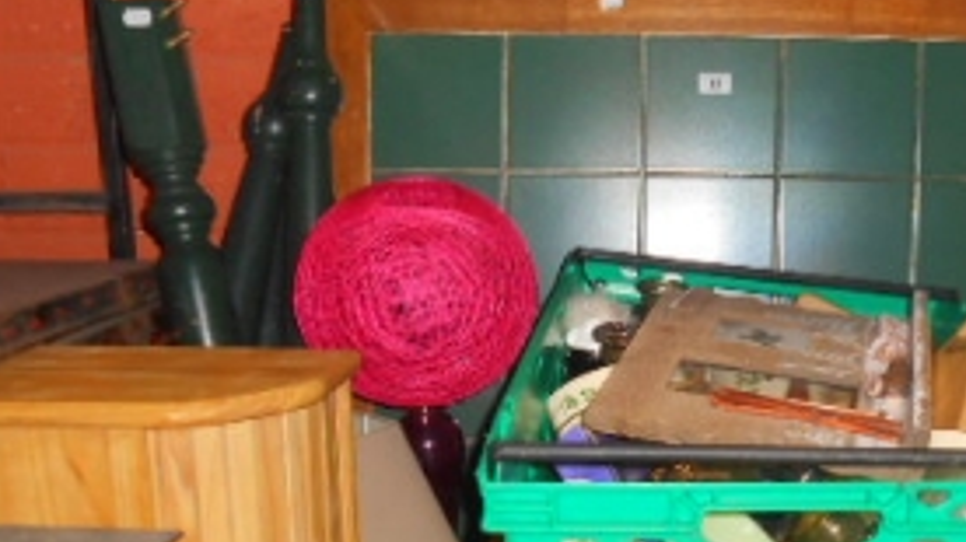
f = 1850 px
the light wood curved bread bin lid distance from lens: 1.31 m
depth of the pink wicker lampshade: 1.53 m
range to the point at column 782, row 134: 1.73 m
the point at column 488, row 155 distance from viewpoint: 1.73 m
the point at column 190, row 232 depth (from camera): 1.63 m
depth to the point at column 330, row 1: 1.70 m
